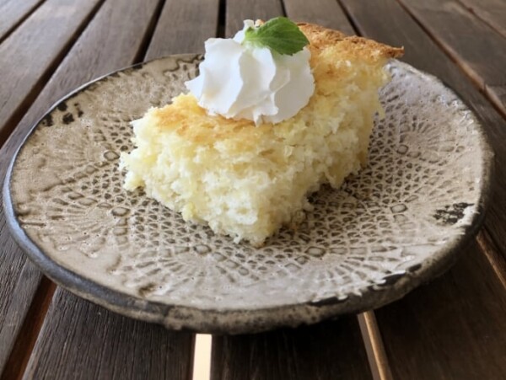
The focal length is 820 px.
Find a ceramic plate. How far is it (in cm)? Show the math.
Position in the image: (230, 275)
Edge pixels: (8, 217), (483, 207)
Apparent size = √((483 - 8)² + (217 - 207)²) = 475 px
Physical size ≈ 18.4 cm
Distance from the camera = focal length · physical size / apparent size = 820 · 18.4 / 475 = 31.8 cm
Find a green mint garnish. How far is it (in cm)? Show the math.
Position in the image: (277, 36)
Edge pixels: (244, 33), (309, 41)
Apparent size = √((309 - 244)² + (41 - 33)²) = 65 px
Physical size ≈ 2.7 cm
Distance from the camera = focal length · physical size / apparent size = 820 · 2.7 / 65 = 34.1 cm
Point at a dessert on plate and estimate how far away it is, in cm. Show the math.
Position in the image: (262, 126)
Edge pixels: (148, 195), (396, 48)
Apparent size = √((396 - 148)² + (195 - 48)²) = 288 px
Physical size ≈ 12.0 cm
Distance from the camera = focal length · physical size / apparent size = 820 · 12.0 / 288 = 34.2 cm
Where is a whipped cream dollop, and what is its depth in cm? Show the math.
Position in the image: (252, 81)
Edge pixels: (188, 81), (313, 88)
Apparent size = √((313 - 188)² + (88 - 81)²) = 125 px
Physical size ≈ 5.2 cm
Distance from the camera = focal length · physical size / apparent size = 820 · 5.2 / 125 = 34.1 cm
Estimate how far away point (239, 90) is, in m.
0.335
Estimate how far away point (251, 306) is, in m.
0.262
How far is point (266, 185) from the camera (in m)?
0.320
